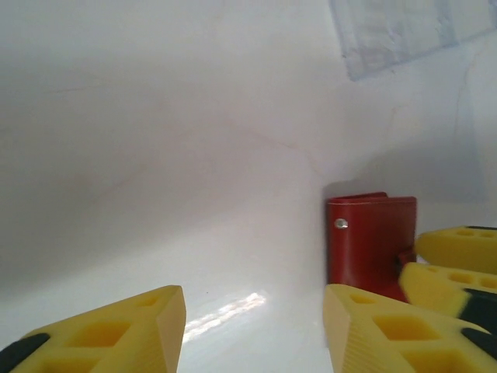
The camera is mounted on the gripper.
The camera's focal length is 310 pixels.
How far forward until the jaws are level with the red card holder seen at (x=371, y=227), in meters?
0.100 meters

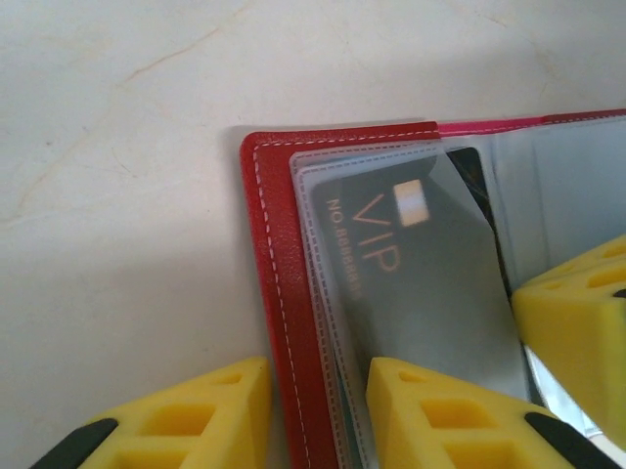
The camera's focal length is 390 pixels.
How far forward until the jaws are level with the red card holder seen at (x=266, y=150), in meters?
0.023 meters

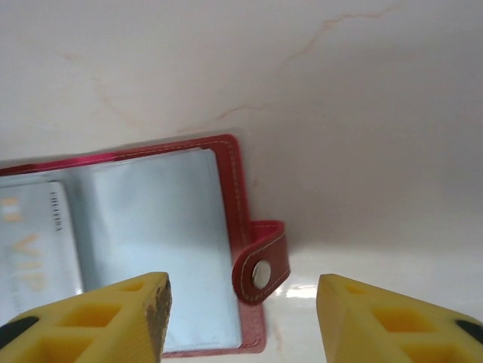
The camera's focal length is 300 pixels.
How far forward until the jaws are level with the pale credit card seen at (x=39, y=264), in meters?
0.046 meters

